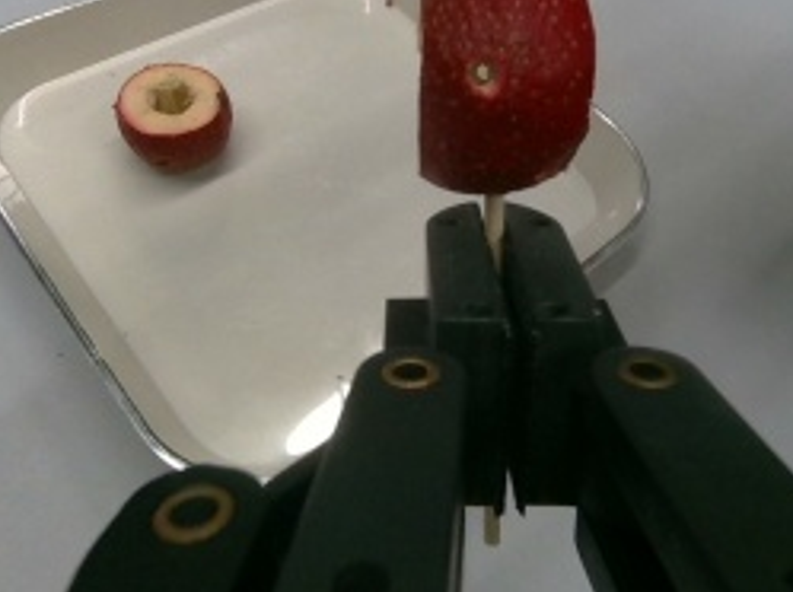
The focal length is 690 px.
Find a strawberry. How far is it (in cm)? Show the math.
Location: (507, 30)
Edges: (421, 70), (593, 70)
Span in the image = 593 − 421 = 172 px
True span ≈ 2.1 cm
Distance from the camera = focal length × true span / span in the image = 690 × 2.1 / 172 = 8.4 cm
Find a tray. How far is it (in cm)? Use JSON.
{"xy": [221, 272], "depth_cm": 17.5}
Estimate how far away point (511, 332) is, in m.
0.082
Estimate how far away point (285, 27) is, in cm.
23.0
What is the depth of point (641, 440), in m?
0.061
